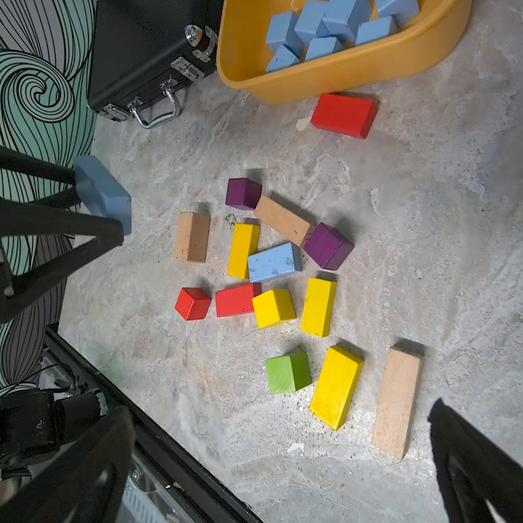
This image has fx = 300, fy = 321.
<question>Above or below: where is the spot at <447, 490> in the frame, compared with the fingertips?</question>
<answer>below</answer>
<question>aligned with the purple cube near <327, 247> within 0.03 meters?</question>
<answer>no</answer>
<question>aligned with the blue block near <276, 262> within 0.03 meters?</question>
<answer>no</answer>
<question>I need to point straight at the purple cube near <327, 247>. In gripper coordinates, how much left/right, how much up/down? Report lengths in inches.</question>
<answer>1.8 inches to the right, 1.1 inches down</answer>
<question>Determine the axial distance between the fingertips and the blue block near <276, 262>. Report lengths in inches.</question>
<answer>8.5 inches</answer>
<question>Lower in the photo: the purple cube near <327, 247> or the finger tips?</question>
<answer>the finger tips</answer>
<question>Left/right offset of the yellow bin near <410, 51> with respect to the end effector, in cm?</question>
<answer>10.1 centimeters to the right</answer>
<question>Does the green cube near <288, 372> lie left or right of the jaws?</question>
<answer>right</answer>
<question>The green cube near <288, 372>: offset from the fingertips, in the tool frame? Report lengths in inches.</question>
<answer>0.5 inches to the right, 5.1 inches down, 5.5 inches forward</answer>
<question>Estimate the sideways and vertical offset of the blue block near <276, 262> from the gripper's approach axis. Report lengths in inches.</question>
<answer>0.1 inches to the right, 2.4 inches down</answer>
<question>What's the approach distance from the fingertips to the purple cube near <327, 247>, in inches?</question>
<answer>7.1 inches</answer>
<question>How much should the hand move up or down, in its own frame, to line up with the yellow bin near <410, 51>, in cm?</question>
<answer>11.4 centimeters up</answer>
